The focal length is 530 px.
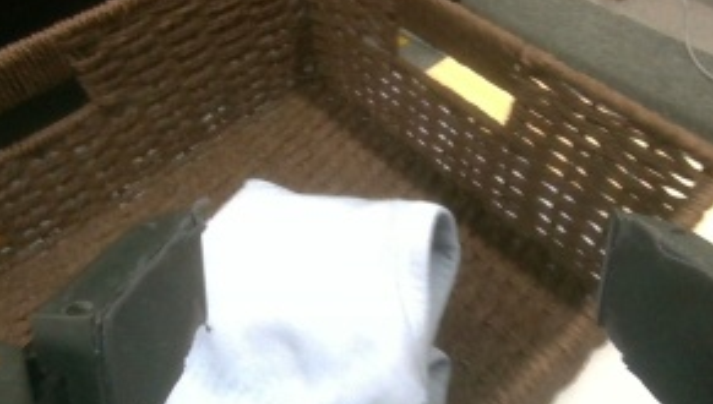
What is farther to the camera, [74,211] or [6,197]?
[74,211]

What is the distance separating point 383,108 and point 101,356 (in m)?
0.29

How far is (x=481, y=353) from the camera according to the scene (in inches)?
10.66

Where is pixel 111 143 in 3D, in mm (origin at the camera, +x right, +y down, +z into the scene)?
(-143, -34, 309)

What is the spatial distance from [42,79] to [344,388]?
20.8 centimetres

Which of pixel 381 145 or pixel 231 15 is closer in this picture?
pixel 231 15

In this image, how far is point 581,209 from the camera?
25.7cm

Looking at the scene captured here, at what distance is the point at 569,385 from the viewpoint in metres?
0.26

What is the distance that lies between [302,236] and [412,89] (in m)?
0.12

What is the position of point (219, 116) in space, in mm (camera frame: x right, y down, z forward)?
(-90, -57, 350)

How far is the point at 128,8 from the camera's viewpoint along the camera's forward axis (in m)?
0.27

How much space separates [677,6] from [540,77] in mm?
1609

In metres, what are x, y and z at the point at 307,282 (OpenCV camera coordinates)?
(-0.021, 0.035, 0.233)

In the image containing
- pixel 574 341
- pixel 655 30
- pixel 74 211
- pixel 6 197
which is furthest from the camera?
pixel 655 30

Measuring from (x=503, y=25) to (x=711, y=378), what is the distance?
1.57m

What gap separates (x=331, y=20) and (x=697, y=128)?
4.077 ft

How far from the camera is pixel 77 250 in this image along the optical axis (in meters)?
0.32

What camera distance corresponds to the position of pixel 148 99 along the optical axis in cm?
30.7

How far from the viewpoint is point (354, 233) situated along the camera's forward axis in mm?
244

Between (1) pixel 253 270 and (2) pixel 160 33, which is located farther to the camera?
(2) pixel 160 33

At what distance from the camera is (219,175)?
344 mm

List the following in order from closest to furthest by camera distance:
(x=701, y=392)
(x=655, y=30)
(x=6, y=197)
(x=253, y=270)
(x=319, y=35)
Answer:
1. (x=701, y=392)
2. (x=253, y=270)
3. (x=6, y=197)
4. (x=319, y=35)
5. (x=655, y=30)

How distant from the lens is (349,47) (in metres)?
0.33
